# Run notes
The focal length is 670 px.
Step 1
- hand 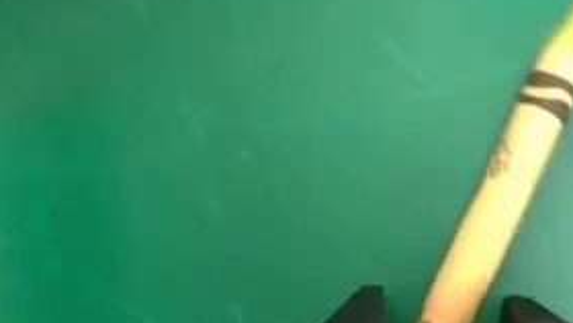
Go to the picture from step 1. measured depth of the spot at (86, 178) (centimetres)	12.8
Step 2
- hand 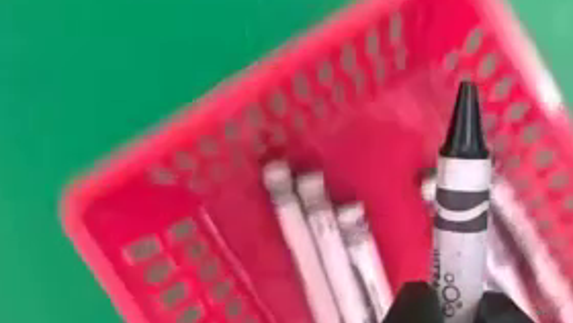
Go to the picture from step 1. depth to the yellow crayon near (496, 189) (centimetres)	10.6
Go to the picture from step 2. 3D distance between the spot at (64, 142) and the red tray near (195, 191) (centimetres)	4.9
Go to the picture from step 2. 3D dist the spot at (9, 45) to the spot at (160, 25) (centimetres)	4.8
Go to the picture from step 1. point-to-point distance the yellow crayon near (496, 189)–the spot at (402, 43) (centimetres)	3.2
